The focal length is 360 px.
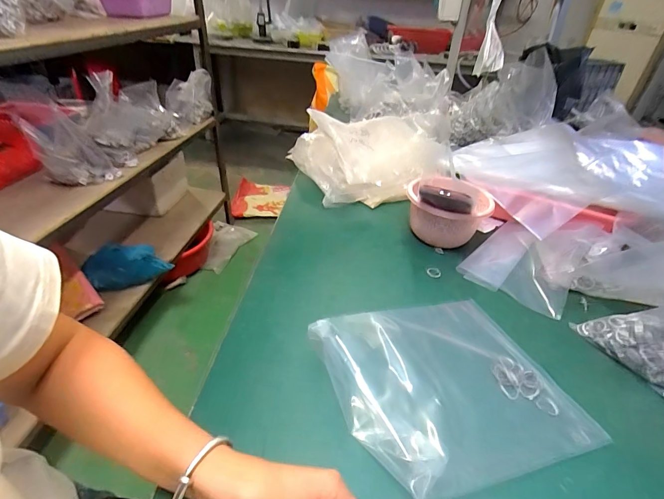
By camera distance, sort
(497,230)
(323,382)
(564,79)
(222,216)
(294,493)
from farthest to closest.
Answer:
(222,216), (564,79), (497,230), (323,382), (294,493)

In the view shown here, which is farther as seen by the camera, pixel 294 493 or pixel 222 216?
pixel 222 216

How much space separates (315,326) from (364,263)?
0.661ft

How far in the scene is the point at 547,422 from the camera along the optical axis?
1.254 ft

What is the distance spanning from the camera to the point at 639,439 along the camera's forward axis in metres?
0.376

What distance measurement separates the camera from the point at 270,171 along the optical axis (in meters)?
2.566

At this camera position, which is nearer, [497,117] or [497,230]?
[497,230]

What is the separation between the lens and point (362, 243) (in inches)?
25.03

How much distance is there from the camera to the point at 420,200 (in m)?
0.589

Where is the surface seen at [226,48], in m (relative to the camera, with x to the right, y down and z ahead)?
(-0.682, -1.292, 2.309)

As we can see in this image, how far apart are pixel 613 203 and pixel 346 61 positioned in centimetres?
90.2

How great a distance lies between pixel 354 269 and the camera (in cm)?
57.8

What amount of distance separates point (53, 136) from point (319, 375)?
3.199ft

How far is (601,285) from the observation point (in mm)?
568

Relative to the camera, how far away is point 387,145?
78.9 cm

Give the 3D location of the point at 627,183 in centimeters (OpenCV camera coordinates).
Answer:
(54.5, -12.2, 66.1)

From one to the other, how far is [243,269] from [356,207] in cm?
101.8

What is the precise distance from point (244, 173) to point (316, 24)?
1078 millimetres

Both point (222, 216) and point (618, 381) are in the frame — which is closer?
point (618, 381)

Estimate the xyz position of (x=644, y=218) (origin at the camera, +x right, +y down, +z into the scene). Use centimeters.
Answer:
(50.7, -5.0, 58.1)

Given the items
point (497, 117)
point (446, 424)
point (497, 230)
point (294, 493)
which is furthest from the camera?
point (497, 117)

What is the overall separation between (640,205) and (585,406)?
14.87 inches

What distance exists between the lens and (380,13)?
2.099m
